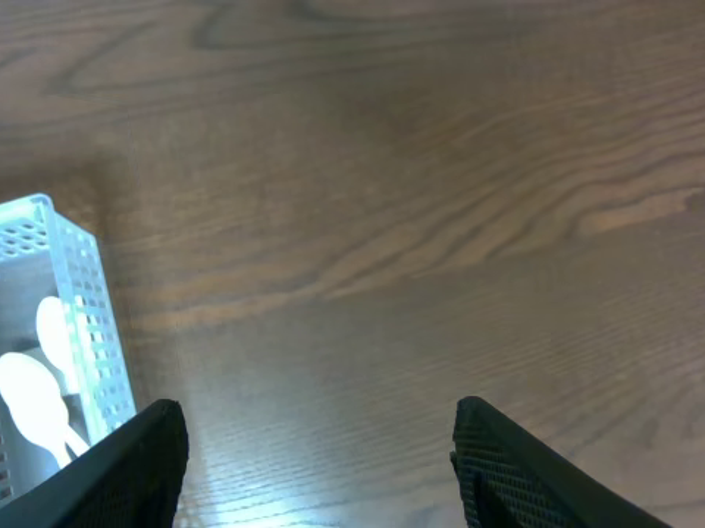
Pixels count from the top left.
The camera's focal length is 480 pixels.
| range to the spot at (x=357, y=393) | 39 centimeters |
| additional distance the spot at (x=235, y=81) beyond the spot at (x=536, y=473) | 35 centimeters |
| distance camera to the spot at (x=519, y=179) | 43 centimeters |
